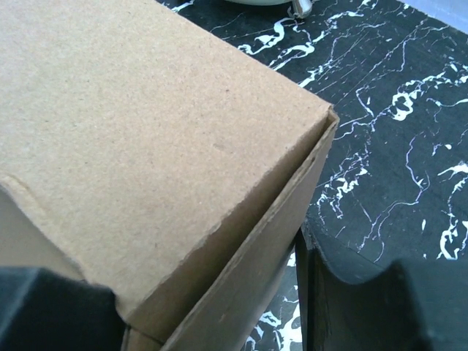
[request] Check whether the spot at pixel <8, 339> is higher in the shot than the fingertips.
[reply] No.
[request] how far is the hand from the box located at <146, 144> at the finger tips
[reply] 8 cm.
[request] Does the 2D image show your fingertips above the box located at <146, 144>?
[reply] No.
